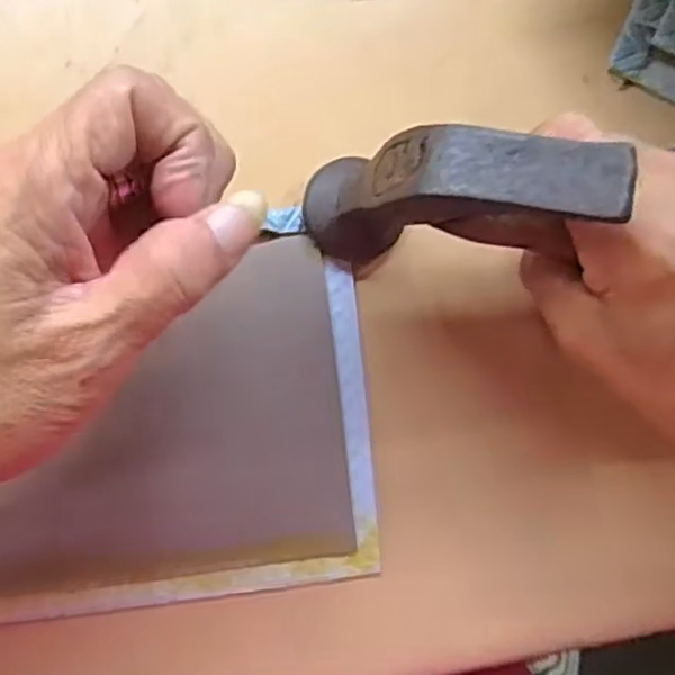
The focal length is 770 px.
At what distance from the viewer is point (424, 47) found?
261 millimetres

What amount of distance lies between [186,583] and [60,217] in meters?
0.141

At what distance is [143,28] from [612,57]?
0.161 meters

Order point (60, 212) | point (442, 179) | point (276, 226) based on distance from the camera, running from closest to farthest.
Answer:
point (60, 212) → point (442, 179) → point (276, 226)

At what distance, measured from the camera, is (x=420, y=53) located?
26.1cm

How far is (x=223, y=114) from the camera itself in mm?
248

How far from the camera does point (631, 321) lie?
0.212 meters

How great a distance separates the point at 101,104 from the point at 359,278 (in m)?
0.125

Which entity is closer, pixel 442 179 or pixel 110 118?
pixel 110 118

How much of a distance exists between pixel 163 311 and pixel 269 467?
107 millimetres

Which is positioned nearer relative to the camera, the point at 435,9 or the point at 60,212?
the point at 60,212

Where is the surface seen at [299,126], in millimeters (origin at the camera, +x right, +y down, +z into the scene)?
(-13, -72, 254)

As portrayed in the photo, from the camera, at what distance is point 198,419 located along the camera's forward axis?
0.811 ft

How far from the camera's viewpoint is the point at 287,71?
251 mm

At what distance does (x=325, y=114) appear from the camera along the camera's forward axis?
25.5 centimetres

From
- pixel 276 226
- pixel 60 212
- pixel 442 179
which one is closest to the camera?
pixel 60 212

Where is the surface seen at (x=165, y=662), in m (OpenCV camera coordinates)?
(-0.057, 0.102, 0.253)

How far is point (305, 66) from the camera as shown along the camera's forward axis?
25.2 centimetres

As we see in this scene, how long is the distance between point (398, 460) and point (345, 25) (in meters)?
0.145

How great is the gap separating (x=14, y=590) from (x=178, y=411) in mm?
73

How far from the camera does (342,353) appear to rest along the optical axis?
256 millimetres

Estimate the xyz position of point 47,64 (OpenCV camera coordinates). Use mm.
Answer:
(-95, -90, 232)
